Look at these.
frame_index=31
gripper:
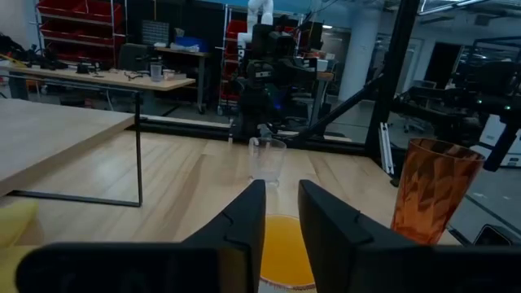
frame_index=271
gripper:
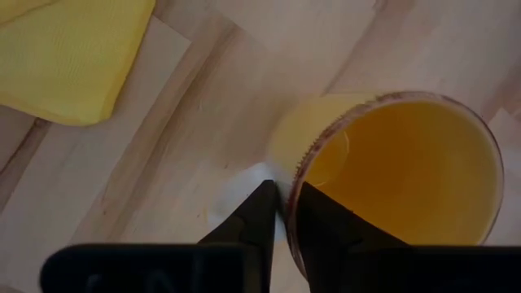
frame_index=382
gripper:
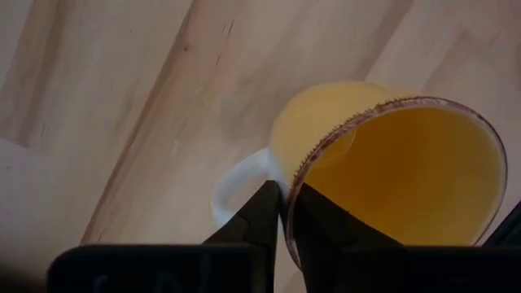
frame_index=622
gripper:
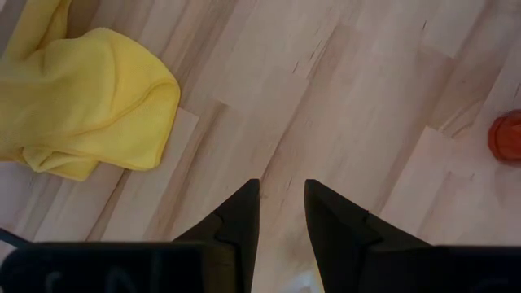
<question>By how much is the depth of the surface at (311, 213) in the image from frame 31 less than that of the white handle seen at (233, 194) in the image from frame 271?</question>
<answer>10.2 centimetres.</answer>
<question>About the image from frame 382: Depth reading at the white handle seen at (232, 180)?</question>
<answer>20.7 centimetres.</answer>
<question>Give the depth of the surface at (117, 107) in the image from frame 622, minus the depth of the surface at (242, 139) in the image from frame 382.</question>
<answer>7.2 centimetres.</answer>
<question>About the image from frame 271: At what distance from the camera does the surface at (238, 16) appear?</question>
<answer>16.5 centimetres.</answer>
